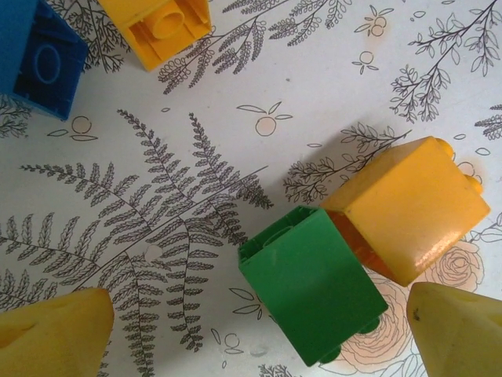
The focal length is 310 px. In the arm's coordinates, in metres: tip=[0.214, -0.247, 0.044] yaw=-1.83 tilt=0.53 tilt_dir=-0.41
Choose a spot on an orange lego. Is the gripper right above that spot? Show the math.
Orange lego: at (158, 27)
Spot straight below the gripper: (259, 300)
Error right in the picture ≈ -0.033 m
Error up in the picture ≈ 0.090 m
Picture right, in the arm's axes = (cos(yaw), sin(yaw)) = (cos(-1.83), sin(-1.83)) = (-0.256, -0.967)
Picture up, in the arm's axes = (-sin(yaw), cos(yaw)) = (0.967, -0.256)
Move = error right · picture right + error up · picture up = -0.033 · (-0.256, -0.967) + 0.090 · (0.967, -0.256) = (0.095, 0.009) m
Target = tip + move = (0.214, -0.247) + (0.095, 0.009) = (0.309, -0.238) m
Distance to move = √(0.095² + 0.009²) = 0.095 m
Lined up (within 0.02 m)? 0.095 ≥ 0.02, so no
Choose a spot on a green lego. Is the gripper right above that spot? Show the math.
Green lego: at (303, 272)
Spot straight below the gripper: (259, 300)
Error right in the picture ≈ 0.013 m
Error up in the picture ≈ 0.008 m
Picture right, in the arm's axes = (cos(yaw), sin(yaw)) = (cos(-1.83), sin(-1.83)) = (-0.256, -0.967)
Picture up, in the arm's axes = (-sin(yaw), cos(yaw)) = (0.967, -0.256)
Move = error right · picture right + error up · picture up = 0.013 · (-0.256, -0.967) + 0.008 · (0.967, -0.256) = (0.004, -0.015) m
Target = tip + move = (0.214, -0.247) + (0.004, -0.015) = (0.218, -0.262) m
Distance to move = √(0.004² + (-0.015)²) = 0.016 m
Lined up (within 0.02 m)? 0.016 < 0.02, so yes
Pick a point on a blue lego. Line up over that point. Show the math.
Blue lego: at (42, 56)
Spot straight below the gripper: (259, 300)
Error right in the picture ≈ -0.072 m
Error up in the picture ≈ 0.080 m
Picture right, in the arm's axes = (cos(yaw), sin(yaw)) = (cos(-1.83), sin(-1.83)) = (-0.256, -0.967)
Picture up, in the arm's axes = (-sin(yaw), cos(yaw)) = (0.967, -0.256)
Move = error right · picture right + error up · picture up = -0.072 · (-0.256, -0.967) + 0.080 · (0.967, -0.256) = (0.096, 0.049) m
Target = tip + move = (0.214, -0.247) + (0.096, 0.049) = (0.310, -0.198) m
Distance to move = √(0.096² + 0.049²) = 0.108 m
Already lined up (within 0.02 m)? 0.108 ≥ 0.02, so no
